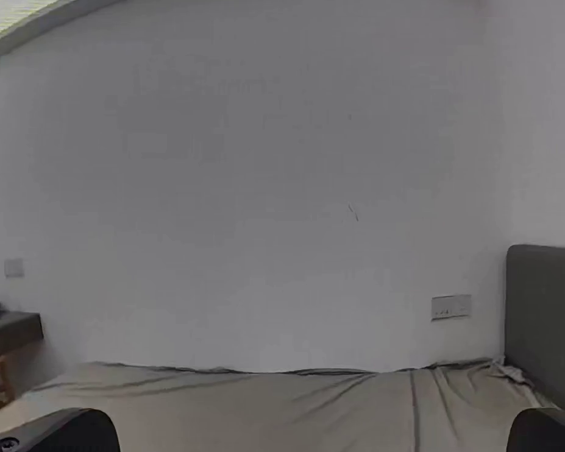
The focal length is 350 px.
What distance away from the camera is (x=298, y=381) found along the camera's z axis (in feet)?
4.128

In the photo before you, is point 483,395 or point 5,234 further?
point 5,234

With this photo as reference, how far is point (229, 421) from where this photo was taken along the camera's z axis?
0.982 metres

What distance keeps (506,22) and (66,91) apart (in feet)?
6.782

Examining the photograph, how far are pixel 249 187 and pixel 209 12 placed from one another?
2.847 ft

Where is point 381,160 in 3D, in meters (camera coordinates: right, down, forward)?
(0.387, -0.263, 1.321)

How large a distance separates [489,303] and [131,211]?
1.593m

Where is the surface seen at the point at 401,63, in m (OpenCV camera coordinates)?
(0.487, -0.699, 1.312)

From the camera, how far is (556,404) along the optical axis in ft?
2.529

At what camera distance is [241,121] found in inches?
54.67

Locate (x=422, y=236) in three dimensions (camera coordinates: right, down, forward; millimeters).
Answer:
(554, 35, 1298)

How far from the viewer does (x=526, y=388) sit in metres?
0.930

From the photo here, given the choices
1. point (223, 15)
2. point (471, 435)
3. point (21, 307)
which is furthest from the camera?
point (21, 307)

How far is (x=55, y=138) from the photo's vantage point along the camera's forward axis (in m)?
1.504

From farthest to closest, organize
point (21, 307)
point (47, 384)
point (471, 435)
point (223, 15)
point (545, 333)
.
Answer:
point (21, 307)
point (223, 15)
point (47, 384)
point (545, 333)
point (471, 435)

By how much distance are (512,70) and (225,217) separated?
1330mm

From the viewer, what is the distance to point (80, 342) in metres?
1.492

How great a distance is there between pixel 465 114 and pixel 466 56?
0.935 ft

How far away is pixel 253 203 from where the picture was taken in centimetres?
137.9

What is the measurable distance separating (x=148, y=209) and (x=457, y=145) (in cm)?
132.5

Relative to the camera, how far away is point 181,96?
1.420 meters

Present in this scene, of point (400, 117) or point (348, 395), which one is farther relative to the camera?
point (400, 117)

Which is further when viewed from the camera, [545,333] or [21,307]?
[21,307]
